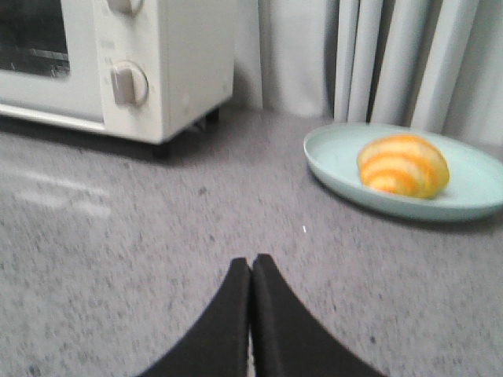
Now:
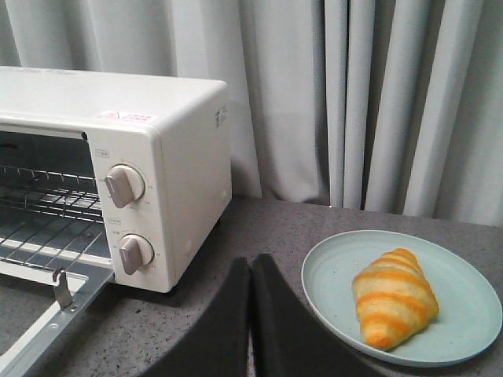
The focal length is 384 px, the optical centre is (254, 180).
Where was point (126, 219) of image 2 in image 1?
[120, 40]
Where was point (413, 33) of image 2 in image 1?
out of view
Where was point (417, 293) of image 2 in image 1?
[428, 154]
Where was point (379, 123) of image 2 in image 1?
[393, 29]
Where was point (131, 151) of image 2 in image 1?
out of view
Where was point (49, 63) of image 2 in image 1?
out of view
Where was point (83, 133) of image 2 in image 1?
out of view
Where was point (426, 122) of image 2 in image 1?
[443, 27]
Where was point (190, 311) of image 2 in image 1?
[183, 170]
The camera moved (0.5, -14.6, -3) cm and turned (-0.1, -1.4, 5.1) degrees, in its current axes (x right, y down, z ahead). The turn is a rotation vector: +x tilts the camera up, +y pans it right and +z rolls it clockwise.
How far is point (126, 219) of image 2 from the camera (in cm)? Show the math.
Same point in image 1: (120, 40)
Lens distortion: small
With the camera's turn undone = (120, 40) rotated by (0.1, 1.4, -5.1) degrees = (119, 52)
Shift in y = 52 - 219 = -167 px
Pixels from centre = 52 - 180 = -128 px
Depth = (focal length * move down - pixels from centre * move ahead) / shift = (384 * (-14.6) - (-128) * (-3)) / (-167) = (-5606.4 - 384) / (-167) = -5990.4 / (-167) = 35.9 cm
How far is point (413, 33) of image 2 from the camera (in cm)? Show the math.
Same point in image 1: out of view, so can't triangulate
Depth ≈ 49.3 cm
